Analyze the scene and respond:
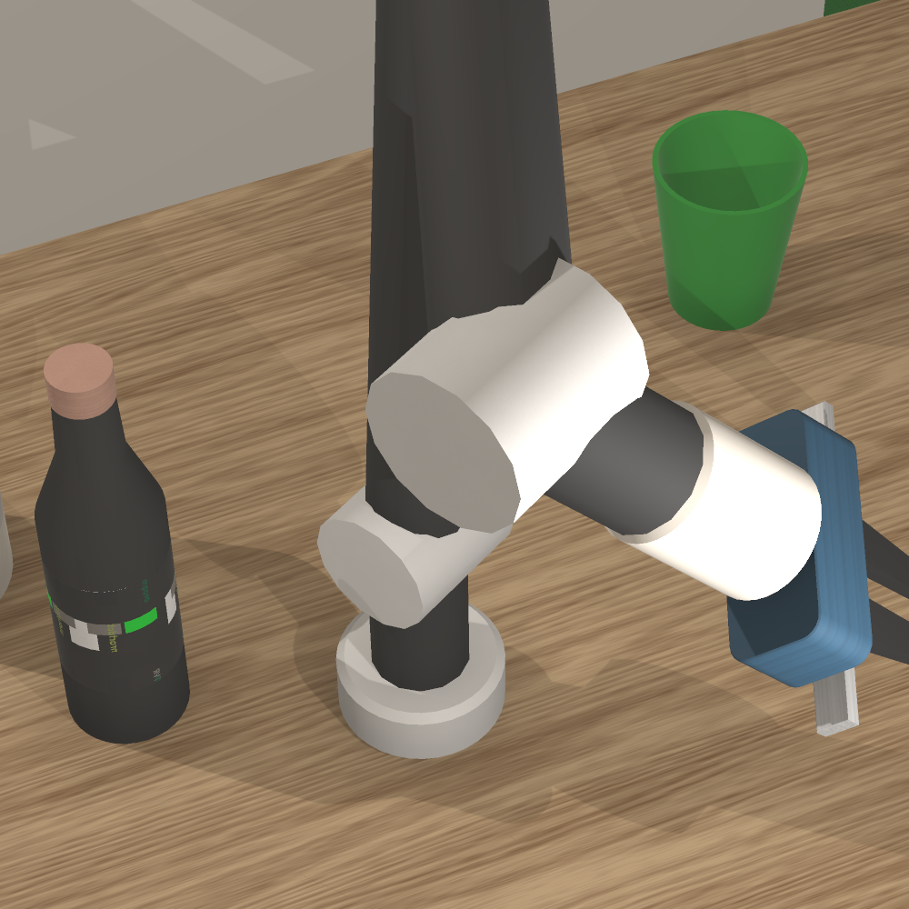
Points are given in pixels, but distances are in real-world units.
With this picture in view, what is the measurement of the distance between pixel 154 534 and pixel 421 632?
5.27 inches

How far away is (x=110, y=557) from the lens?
1.329 meters

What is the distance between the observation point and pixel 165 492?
1540 mm

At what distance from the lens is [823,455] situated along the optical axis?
1036mm

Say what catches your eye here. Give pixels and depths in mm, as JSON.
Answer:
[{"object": "cup", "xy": [720, 245], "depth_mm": 1555}]

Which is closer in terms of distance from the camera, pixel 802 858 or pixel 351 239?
pixel 802 858

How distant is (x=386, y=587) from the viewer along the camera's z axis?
4.381 feet

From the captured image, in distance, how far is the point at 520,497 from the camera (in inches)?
35.87

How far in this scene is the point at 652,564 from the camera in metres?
1.503

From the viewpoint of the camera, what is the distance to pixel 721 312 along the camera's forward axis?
160.1 cm

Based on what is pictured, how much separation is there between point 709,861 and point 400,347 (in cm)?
31.3

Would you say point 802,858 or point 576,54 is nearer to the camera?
point 802,858

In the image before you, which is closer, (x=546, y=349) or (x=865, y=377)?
(x=546, y=349)

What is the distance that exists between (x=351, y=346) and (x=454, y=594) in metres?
0.281

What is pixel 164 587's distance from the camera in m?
1.369

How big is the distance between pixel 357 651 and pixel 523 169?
0.522 m

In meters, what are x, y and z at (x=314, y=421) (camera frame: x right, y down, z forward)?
(-0.075, -0.018, 1.573)

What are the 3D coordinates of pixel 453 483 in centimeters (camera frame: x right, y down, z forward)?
(0.0, 0.9, 93.1)
